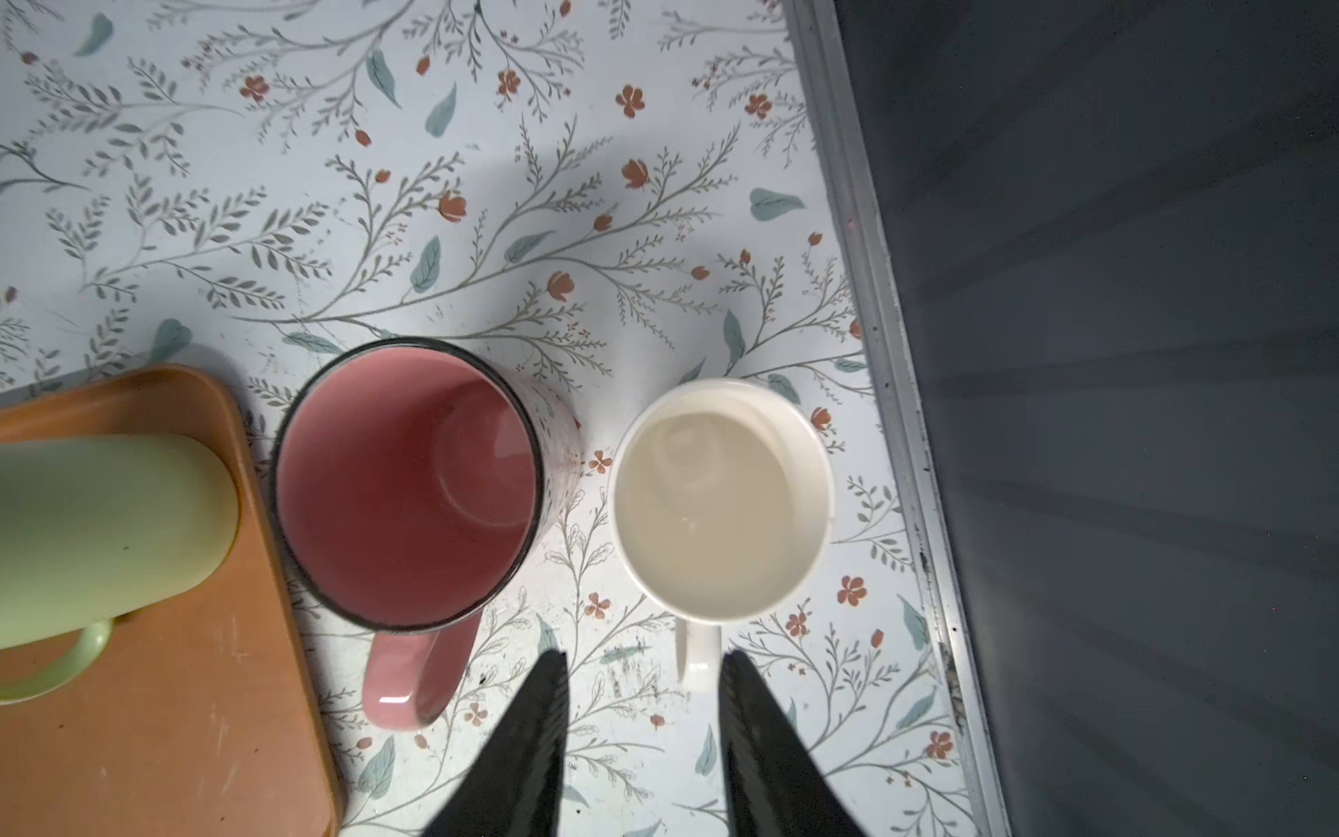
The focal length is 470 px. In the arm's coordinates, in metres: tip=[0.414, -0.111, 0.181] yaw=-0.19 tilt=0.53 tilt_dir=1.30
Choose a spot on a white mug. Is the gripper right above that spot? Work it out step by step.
White mug: pixel (722, 492)
Where the gripper would land: (642, 580)
Offset right in the picture ~ 0.045 m
Offset up in the picture ~ 0.022 m
Picture right, in the arm's axes = (cos(yaw), sin(yaw)) = (cos(-0.19), sin(-0.19)) = (0.982, -0.189)
Picture up, in the arm's axes = (-sin(yaw), cos(yaw)) = (0.189, 0.982)
Move = offset right * picture right + offset up * picture up = 0.045 * (0.982, -0.189) + 0.022 * (0.189, 0.982) = (0.048, 0.013) m
Goal = tip + move = (0.414, -0.111) + (0.048, 0.013) = (0.462, -0.098) m
Length of the move = sqrt(0.048**2 + 0.013**2) = 0.050 m
Lined up (within 0.02 m)? 0.050 >= 0.02, so no
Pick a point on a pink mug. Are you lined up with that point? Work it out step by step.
Pink mug: pixel (425, 451)
Where the gripper would land: (642, 580)
Offset right in the picture ~ -0.110 m
Offset up in the picture ~ 0.041 m
Picture right, in the arm's axes = (cos(yaw), sin(yaw)) = (cos(-0.19), sin(-0.19)) = (0.982, -0.189)
Picture up, in the arm's axes = (-sin(yaw), cos(yaw)) = (0.189, 0.982)
Move = offset right * picture right + offset up * picture up = -0.110 * (0.982, -0.189) + 0.041 * (0.189, 0.982) = (-0.100, 0.061) m
Goal = tip + move = (0.414, -0.111) + (-0.100, 0.061) = (0.314, -0.050) m
Length of the move = sqrt((-0.100)**2 + 0.061**2) = 0.117 m
Lined up (within 0.02 m)? 0.117 >= 0.02, so no
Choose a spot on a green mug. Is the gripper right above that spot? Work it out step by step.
Green mug: pixel (118, 510)
Where the gripper would land: (642, 580)
Offset right in the picture ~ -0.223 m
Offset up in the picture ~ 0.016 m
Picture right, in the arm's axes = (cos(yaw), sin(yaw)) = (cos(-0.19), sin(-0.19)) = (0.982, -0.189)
Picture up, in the arm's axes = (-sin(yaw), cos(yaw)) = (0.189, 0.982)
Move = offset right * picture right + offset up * picture up = -0.223 * (0.982, -0.189) + 0.016 * (0.189, 0.982) = (-0.216, 0.058) m
Goal = tip + move = (0.414, -0.111) + (-0.216, 0.058) = (0.198, -0.053) m
Length of the move = sqrt((-0.216)**2 + 0.058**2) = 0.224 m
Lined up (within 0.02 m)? 0.224 >= 0.02, so no
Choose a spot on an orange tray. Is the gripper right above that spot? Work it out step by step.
Orange tray: pixel (178, 742)
Where the gripper would land: (642, 580)
Offset right in the picture ~ -0.244 m
Offset up in the picture ~ -0.107 m
Picture right, in the arm's axes = (cos(yaw), sin(yaw)) = (cos(-0.19), sin(-0.19)) = (0.982, -0.189)
Picture up, in the arm's axes = (-sin(yaw), cos(yaw)) = (0.189, 0.982)
Move = offset right * picture right + offset up * picture up = -0.244 * (0.982, -0.189) + (-0.107) * (0.189, 0.982) = (-0.260, -0.059) m
Goal = tip + move = (0.414, -0.111) + (-0.260, -0.059) = (0.154, -0.170) m
Length of the move = sqrt((-0.260)**2 + (-0.059)**2) = 0.267 m
Lined up (within 0.02 m)? 0.267 >= 0.02, so no
